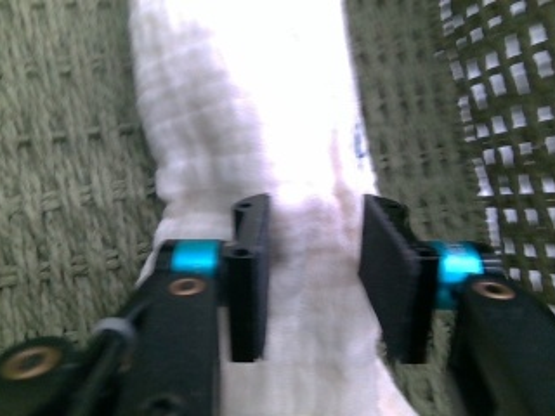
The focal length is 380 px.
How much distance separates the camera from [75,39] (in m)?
0.129

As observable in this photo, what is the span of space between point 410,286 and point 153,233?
3.44 inches

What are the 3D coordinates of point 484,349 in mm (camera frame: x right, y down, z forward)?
(34, 23, 60)

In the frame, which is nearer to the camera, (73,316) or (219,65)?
(219,65)

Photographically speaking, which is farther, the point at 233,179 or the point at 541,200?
the point at 541,200

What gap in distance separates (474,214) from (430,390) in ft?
0.252

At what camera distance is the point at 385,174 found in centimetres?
15.5

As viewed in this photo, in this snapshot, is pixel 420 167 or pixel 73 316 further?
pixel 420 167

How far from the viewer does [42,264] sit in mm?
120

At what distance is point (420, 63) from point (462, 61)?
0.017 meters

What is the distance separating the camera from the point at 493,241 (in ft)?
0.537

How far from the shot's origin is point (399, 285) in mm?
78

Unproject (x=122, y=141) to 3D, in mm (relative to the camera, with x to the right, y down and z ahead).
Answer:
(-54, -23, 130)

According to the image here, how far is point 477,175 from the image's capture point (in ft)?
0.544

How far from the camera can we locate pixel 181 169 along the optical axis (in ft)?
0.354

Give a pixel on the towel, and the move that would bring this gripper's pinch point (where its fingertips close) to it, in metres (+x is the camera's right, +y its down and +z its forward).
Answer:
[259,130], offset (-0.015, -0.028, -0.013)

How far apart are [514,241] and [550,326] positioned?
10.8 cm

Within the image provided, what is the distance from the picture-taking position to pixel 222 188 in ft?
0.341
